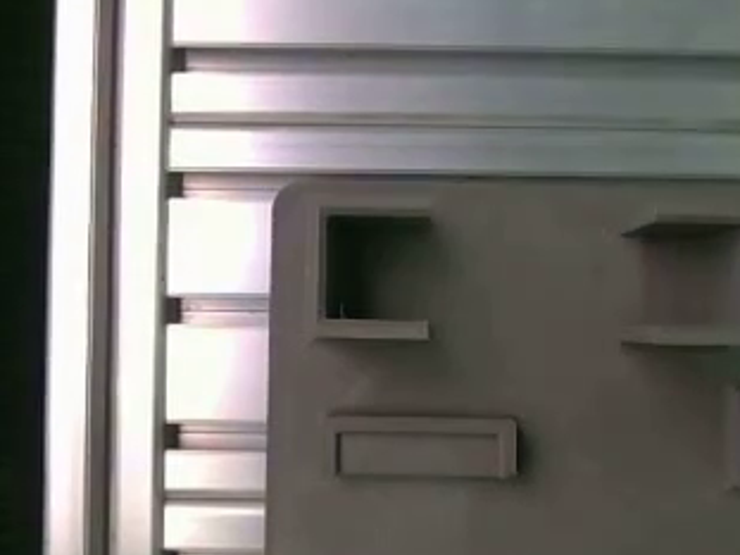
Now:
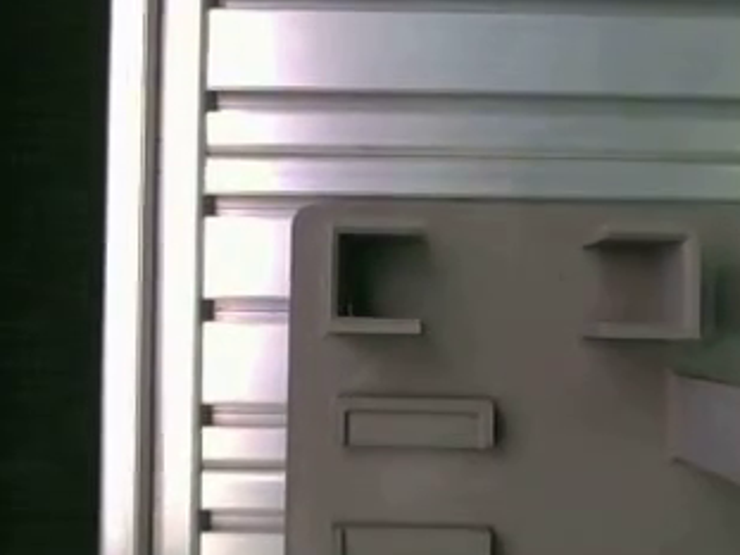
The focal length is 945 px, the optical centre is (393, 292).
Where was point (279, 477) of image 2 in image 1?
[258, 511]
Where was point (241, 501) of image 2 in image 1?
[212, 540]
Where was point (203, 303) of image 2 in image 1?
[167, 302]
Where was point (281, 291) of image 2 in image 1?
[261, 287]
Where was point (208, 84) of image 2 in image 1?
[173, 40]
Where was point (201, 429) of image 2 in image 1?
[164, 453]
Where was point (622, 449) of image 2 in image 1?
[669, 476]
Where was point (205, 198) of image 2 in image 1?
[169, 176]
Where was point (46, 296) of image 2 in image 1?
[28, 296]
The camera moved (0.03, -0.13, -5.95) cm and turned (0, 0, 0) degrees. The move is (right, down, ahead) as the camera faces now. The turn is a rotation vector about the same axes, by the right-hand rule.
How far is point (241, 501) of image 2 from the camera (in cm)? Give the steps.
In image 1: (212, 540)
Lens distortion: small
With the camera's turn undone = (212, 540) rotated by (0, 0, 0) degrees = (212, 540)
Shift in y = 540 - 501 = 39 px
Pixels from centre = 540 - 292 = 248 px
Depth = (focal length * move down - pixels from centre * move ahead) / shift = (945 * (-0.13) - 248 * (-5.95)) / 39 = (-122.85 - (-1475.6)) / 39 = 1352.75 / 39 = 34.7 cm
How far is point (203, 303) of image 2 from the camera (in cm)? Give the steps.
In image 1: (167, 302)
Lens distortion: small
With the camera's turn undone = (167, 302) rotated by (0, 0, 0) degrees = (167, 302)
Shift in x = 167 - 203 = -36 px
Pixels from centre = 167 - 393 = -226 px
Depth = (focal length * move right - pixels from centre * move ahead) / shift = (945 * 0.03 - (-226) * (-5.95)) / (-36) = (28.35 - 1344.7) / (-36) = -1316.35 / (-36) = 36.6 cm
